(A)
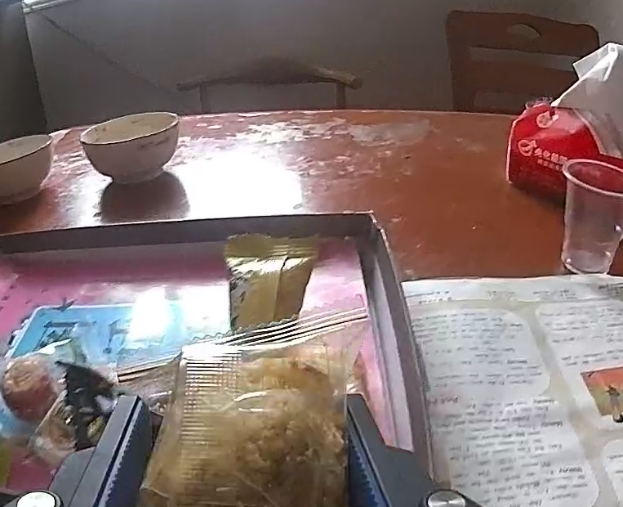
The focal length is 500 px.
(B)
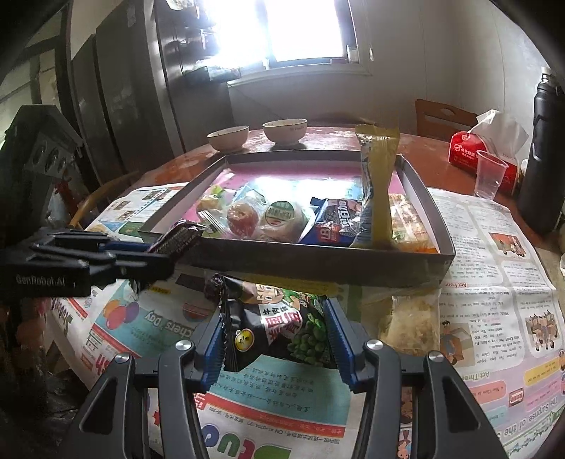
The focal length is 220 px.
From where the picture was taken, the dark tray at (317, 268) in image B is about 163 mm away.
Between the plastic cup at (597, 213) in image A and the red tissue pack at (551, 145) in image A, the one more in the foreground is the plastic cup.
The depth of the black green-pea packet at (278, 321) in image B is 97 mm.
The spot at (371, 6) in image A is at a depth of 1225 mm.
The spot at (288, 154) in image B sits 333 mm from the camera.
